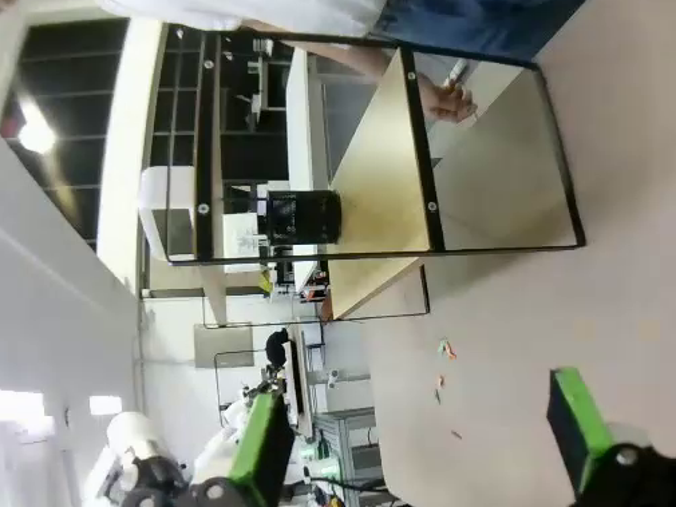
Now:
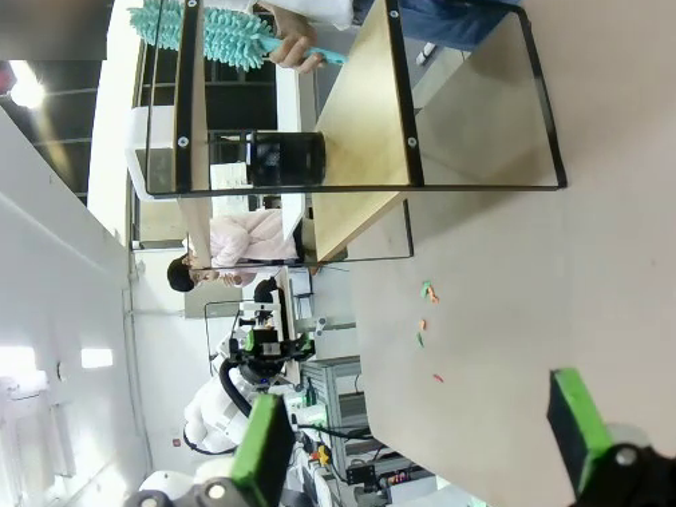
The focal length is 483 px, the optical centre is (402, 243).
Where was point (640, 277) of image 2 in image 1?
[662, 335]
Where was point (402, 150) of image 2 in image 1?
[421, 215]
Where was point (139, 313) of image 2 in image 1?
[149, 362]
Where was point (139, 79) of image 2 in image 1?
[150, 125]
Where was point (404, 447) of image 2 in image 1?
[417, 500]
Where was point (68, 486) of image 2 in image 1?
out of view
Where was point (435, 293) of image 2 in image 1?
[452, 350]
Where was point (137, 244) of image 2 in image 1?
[147, 292]
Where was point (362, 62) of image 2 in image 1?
[380, 120]
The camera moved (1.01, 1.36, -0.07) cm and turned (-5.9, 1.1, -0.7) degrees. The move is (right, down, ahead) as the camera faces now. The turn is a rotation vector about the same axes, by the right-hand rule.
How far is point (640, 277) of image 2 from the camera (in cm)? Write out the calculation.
In image 1: (662, 335)
Lens distortion: too large to triangulate
Estimated depth ~ 36.2 cm
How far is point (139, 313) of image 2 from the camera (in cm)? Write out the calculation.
In image 1: (149, 362)
Lens distortion: too large to triangulate
Estimated depth ~ 578.3 cm
